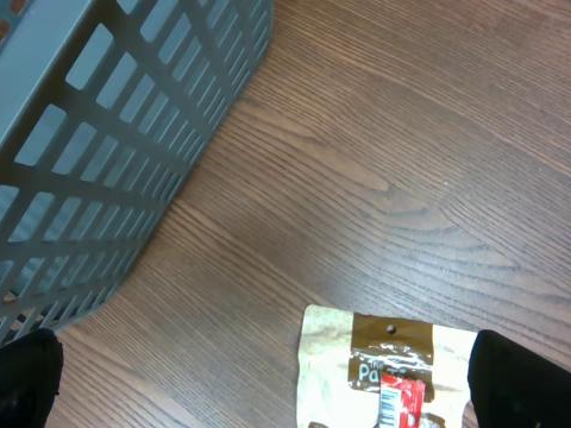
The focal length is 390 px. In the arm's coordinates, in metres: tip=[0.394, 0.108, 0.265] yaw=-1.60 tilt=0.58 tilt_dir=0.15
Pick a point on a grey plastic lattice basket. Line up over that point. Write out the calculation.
Grey plastic lattice basket: at (62, 96)
Going straight down, the gripper lands at: (291, 282)
Error right in the picture: about -0.079 m
Error up in the picture: about 0.082 m
Picture right, in the arm's axes = (cos(yaw), sin(yaw)) = (cos(-1.60), sin(-1.60)) = (-0.029, -1.000)
Picture up, in the arm's axes = (-sin(yaw), cos(yaw)) = (1.000, -0.029)
Move = error right * picture right + error up * picture up = -0.079 * (-0.029, -1.000) + 0.082 * (1.000, -0.029) = (0.084, 0.077) m
New position = tip + move = (0.394, 0.108) + (0.084, 0.077) = (0.478, 0.185) m
Distance to move = sqrt(0.084^2 + 0.077^2) = 0.114 m
Lined up to begin with (within 0.02 m)? 0.114 >= 0.02, so no
